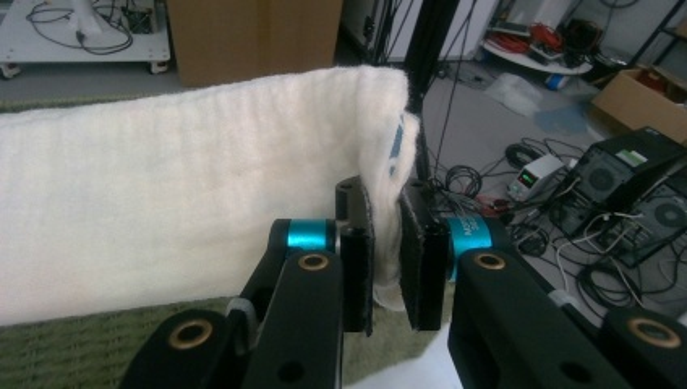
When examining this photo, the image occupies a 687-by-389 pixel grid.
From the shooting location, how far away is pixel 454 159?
168.2cm

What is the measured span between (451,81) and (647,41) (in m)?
1.246

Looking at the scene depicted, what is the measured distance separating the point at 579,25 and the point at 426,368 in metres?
3.120

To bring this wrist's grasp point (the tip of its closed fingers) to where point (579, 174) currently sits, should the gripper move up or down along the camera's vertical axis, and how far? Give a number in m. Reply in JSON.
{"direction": "up", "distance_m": 0.080}

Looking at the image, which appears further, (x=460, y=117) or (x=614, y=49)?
(x=614, y=49)

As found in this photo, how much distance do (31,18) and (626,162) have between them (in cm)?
249.8

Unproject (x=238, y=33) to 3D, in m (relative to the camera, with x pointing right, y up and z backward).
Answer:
(-0.461, 0.712, -1.555)

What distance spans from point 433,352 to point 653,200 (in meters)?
1.336

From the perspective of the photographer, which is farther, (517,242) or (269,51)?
(269,51)

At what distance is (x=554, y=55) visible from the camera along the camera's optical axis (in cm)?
229.2

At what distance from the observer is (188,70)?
5.215 feet

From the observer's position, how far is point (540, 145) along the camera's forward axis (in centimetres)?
188.4

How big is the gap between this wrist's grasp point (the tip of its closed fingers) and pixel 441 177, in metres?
1.505

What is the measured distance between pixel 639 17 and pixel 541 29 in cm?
75.0

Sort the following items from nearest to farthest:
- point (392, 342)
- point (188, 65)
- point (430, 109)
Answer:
point (392, 342) < point (188, 65) < point (430, 109)

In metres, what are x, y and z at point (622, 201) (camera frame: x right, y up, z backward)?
(1.022, -0.029, -1.276)

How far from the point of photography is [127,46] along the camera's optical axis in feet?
5.178

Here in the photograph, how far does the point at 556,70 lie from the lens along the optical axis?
2273mm

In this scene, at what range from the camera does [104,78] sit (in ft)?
5.014

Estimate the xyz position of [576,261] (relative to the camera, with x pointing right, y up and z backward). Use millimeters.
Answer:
(877, -255, -1316)

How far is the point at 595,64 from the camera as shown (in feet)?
8.166

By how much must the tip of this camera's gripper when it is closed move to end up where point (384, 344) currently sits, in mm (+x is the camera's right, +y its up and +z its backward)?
(21, -102, -141)

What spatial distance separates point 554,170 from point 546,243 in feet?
1.014

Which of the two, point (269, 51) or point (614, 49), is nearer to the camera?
point (269, 51)

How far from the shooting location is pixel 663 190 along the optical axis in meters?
1.183

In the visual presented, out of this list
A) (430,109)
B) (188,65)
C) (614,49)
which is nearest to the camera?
(188,65)

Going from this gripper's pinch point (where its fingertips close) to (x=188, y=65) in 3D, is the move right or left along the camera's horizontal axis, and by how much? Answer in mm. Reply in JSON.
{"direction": "left", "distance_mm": 701}
